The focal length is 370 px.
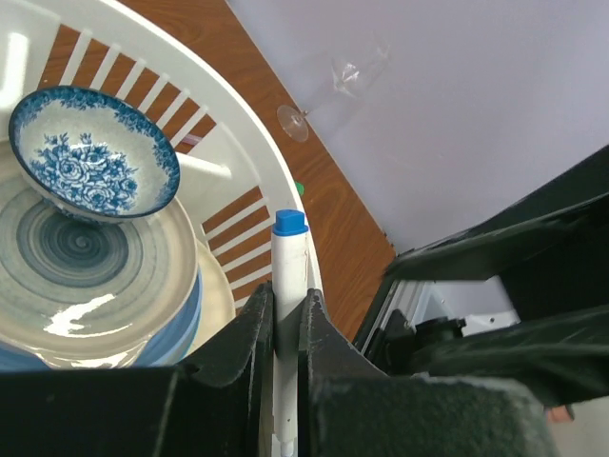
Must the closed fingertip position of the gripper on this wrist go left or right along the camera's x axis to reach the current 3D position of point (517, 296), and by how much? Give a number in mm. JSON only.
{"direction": "right", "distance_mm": 105}

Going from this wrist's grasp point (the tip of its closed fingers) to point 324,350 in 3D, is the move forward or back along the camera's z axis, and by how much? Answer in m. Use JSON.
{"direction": "back", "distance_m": 0.065}

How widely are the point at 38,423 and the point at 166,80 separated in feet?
1.196

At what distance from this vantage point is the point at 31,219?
0.274 metres

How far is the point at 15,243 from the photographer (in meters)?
0.260

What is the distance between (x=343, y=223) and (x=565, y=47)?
457mm

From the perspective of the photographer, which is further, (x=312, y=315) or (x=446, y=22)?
(x=446, y=22)

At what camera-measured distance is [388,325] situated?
2.220 feet

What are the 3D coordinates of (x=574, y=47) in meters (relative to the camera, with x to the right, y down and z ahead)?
(0.414, -0.290, 0.576)

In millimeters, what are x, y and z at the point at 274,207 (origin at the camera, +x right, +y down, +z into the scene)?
(-36, -24, 370)

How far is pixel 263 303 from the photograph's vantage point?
4.62 inches

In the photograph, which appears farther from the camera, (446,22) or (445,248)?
(446,22)

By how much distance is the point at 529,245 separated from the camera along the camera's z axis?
0.156 meters

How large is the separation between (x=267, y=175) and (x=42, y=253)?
0.652ft

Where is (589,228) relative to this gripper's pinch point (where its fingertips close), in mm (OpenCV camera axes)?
(123, -25, 3)

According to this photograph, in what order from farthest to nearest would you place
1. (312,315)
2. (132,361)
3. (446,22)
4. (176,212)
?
(446,22) > (176,212) > (132,361) > (312,315)

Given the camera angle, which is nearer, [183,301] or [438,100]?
[183,301]

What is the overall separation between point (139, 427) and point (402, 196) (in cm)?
80.9

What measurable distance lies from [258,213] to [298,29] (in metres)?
0.531

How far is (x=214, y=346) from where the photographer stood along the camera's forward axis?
8.5cm

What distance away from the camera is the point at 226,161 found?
1.258 feet

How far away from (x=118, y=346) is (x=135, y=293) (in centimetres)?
5.0

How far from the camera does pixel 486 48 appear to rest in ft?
2.061

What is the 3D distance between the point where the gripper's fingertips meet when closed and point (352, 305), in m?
0.496

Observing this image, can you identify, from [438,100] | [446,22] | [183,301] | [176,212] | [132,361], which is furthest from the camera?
[438,100]

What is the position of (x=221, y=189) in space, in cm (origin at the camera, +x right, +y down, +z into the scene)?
(-9.5, -4.4, 39.5)

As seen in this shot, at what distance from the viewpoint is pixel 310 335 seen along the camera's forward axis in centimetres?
9.3
